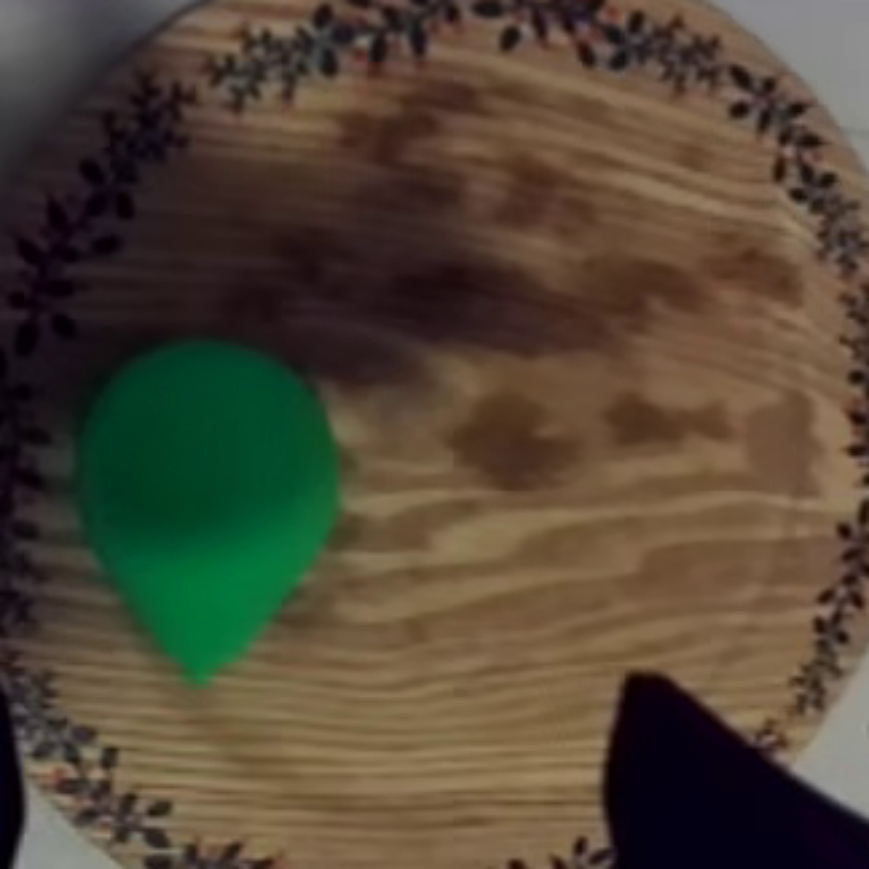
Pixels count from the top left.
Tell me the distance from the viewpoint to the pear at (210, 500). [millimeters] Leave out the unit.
220

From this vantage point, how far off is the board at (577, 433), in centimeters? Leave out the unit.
29.2

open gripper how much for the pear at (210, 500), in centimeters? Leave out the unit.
6.1

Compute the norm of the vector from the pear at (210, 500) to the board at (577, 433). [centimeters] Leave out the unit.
12.0

